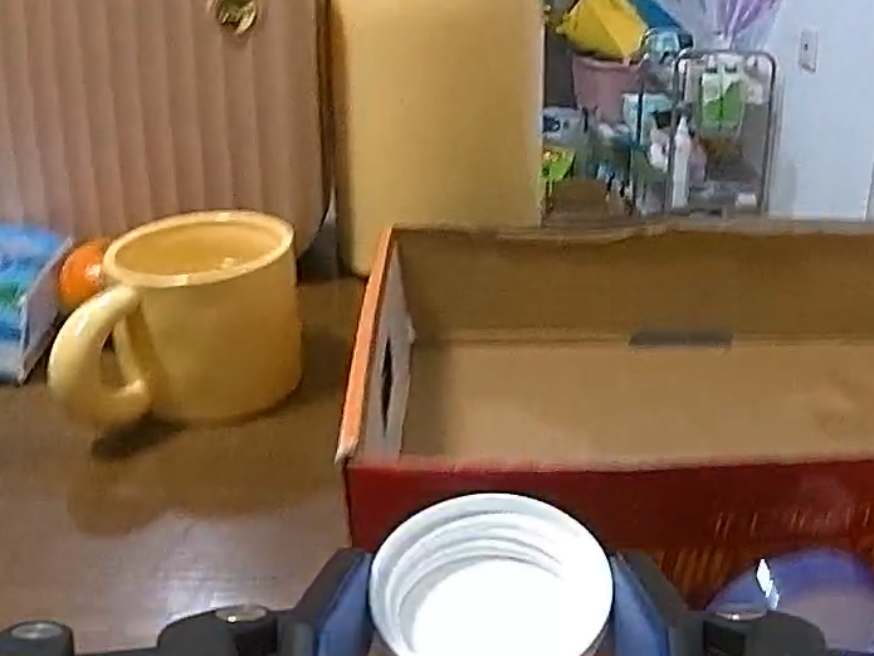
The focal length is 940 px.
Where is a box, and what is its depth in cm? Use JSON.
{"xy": [724, 397], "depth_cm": 47.3}
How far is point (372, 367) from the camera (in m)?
0.361
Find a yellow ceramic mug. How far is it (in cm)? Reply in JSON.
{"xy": [200, 317], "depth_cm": 41.8}
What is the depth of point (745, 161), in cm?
219.2
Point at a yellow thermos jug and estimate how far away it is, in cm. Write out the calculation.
Position in the image: (438, 16)
Edges: (331, 23), (542, 42)
Apparent span = √((542 - 331)² + (42 - 23)²) = 212 px
Real span ≈ 13.3 cm
Distance from the camera = focal length × real span / apparent span = 940 × 13.3 / 212 = 59.0 cm
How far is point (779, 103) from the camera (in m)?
2.118
